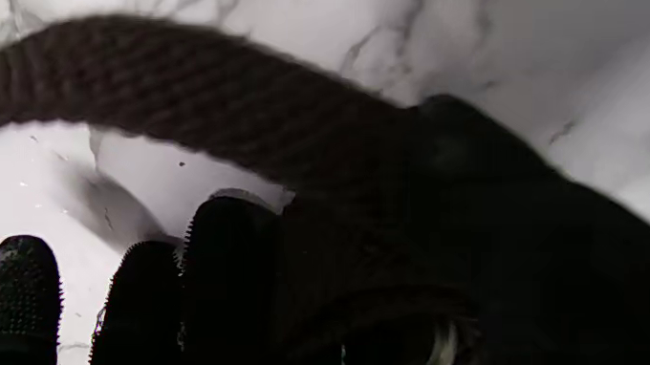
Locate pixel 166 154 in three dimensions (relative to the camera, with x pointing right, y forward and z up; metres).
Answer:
(-0.040, 0.126, 0.007)

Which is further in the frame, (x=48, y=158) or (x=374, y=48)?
(x=48, y=158)

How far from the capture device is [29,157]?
12.9 cm

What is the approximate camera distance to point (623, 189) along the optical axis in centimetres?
13.1

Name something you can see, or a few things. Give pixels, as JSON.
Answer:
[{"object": "dark woven belt", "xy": [152, 78]}]

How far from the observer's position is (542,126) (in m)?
0.119

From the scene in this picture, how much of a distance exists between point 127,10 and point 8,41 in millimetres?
30

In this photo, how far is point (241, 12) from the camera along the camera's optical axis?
0.101m

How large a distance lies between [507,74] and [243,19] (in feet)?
0.170

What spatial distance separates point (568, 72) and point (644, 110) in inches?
0.72

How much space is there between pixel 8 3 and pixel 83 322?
5.37 inches

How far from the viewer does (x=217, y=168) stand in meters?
0.126

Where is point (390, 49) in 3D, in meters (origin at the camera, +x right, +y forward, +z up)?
(0.012, 0.106, 0.025)

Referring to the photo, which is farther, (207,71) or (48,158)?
(48,158)

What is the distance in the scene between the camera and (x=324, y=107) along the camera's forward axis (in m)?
0.105

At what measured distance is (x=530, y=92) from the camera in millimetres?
113

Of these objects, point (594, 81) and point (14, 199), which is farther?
point (14, 199)

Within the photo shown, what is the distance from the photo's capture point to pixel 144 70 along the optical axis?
3.94 inches
